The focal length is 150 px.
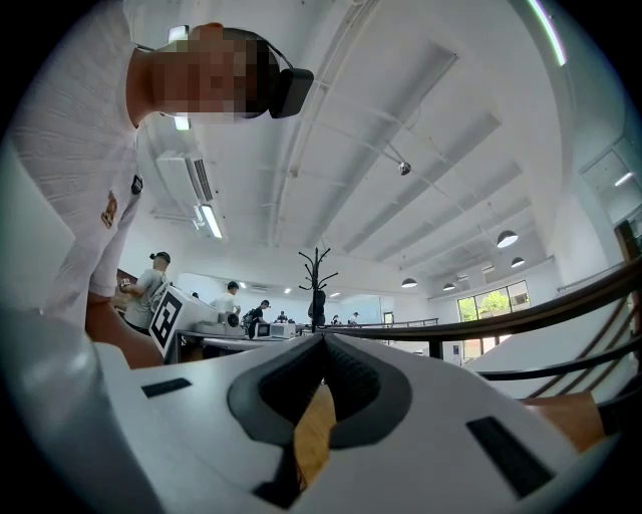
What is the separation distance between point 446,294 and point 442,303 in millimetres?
799

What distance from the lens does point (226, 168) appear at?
8.719 feet

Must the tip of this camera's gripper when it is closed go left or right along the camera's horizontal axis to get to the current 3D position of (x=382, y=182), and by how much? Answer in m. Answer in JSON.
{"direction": "right", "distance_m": 1.504}

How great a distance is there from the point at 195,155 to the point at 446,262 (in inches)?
375.24

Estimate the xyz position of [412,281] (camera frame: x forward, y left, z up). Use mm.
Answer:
(5185, -3430, -791)

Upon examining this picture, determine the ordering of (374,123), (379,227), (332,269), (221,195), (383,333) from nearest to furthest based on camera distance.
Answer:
(383,333)
(374,123)
(221,195)
(379,227)
(332,269)

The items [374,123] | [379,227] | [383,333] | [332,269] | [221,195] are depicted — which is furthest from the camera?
[332,269]

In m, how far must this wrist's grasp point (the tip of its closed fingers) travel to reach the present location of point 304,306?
6.458

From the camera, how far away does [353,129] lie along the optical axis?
2.219m

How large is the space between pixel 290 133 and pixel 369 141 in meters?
1.496

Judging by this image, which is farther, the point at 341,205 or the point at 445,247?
the point at 445,247

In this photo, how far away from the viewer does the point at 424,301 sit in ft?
23.281

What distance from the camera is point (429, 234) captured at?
184.39 inches

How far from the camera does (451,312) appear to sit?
23.700ft

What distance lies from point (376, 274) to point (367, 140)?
17.824 feet

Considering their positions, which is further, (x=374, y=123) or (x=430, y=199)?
(x=430, y=199)

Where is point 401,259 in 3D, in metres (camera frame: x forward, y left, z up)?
(6.490, -3.678, 0.048)

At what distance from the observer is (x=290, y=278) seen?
18.338 ft

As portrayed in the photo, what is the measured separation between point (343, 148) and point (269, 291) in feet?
18.320

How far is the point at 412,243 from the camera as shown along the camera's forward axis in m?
5.267

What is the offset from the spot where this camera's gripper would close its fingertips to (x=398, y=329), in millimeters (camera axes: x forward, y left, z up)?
(684, -459, -353)

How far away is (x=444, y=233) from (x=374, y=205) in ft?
10.403

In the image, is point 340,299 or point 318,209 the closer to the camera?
point 318,209

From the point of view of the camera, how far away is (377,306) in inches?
266.19

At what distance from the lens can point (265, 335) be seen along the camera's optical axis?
2395 mm

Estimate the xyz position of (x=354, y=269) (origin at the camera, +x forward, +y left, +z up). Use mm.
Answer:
(6431, -1422, -389)

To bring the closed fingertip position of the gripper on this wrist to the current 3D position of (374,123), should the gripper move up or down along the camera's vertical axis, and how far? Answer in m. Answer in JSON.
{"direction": "up", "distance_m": 2.502}
